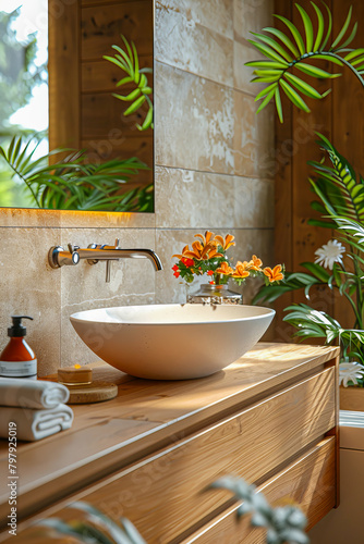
how long is the glass vase near (215, 295)
Options: 12 cm | 7 cm
12 cm
Work out how long the chrome faucet spout near (100, 256) is.
Options: 22 cm | 50 cm | 75 cm | 33 cm
22 cm
How long is the flower bouquet near (220, 263) from one end to the other?
Options: 14 cm | 25 cm
25 cm
The white ceramic sink basin near (172, 337) — real length?
Options: 8 cm | 71 cm | 34 cm | 17 cm
34 cm
Give me the depth of the wooden soap dish near (85, 385).
Options: 118 cm | 193 cm
193 cm
I'd like to know the distance between the chrome faucet spout near (100, 256) and the flower bouquet near (220, 263).
Options: 24 cm | 35 cm | 17 cm
35 cm
